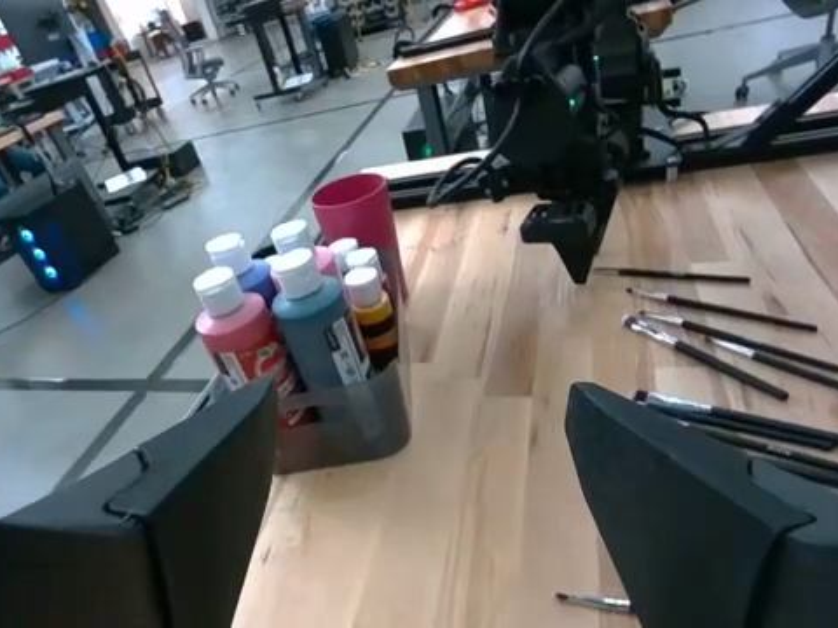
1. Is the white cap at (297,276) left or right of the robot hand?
left
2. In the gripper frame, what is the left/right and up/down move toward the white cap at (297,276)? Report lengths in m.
0.059 metres to the left; 0.041 metres down
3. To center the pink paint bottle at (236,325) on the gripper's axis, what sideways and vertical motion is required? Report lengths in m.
0.101 metres to the left; 0.075 metres down
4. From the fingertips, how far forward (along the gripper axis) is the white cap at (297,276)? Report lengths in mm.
249 millimetres
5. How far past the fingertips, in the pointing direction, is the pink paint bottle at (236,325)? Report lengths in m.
0.250 metres
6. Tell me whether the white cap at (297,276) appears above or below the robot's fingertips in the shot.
above
